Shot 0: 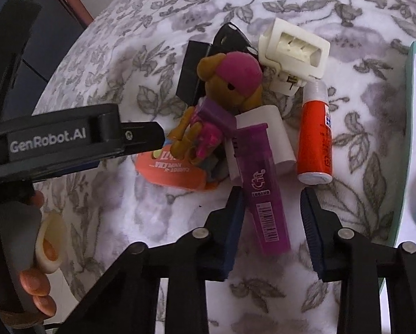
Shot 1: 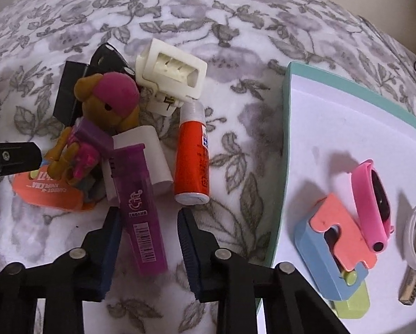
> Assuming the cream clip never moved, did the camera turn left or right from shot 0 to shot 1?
right
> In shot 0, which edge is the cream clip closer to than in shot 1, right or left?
right
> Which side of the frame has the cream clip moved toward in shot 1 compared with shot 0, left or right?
left
